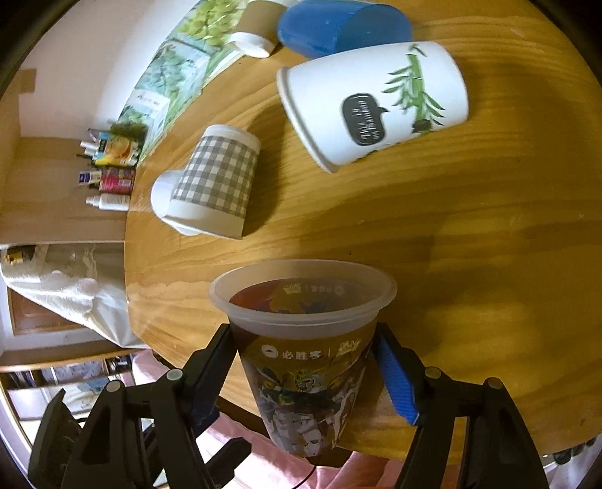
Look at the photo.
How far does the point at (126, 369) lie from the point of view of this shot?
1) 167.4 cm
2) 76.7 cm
1) 167.4 cm

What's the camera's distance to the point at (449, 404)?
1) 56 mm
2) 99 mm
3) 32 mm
1) 56 mm

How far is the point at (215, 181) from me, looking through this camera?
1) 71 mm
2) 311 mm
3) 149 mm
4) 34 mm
3) 149 mm

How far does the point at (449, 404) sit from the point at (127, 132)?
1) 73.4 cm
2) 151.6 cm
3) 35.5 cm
1) 73.4 cm

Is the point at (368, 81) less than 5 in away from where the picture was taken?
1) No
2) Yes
2) Yes

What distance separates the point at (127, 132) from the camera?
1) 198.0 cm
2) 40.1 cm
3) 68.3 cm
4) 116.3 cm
2) 40.1 cm

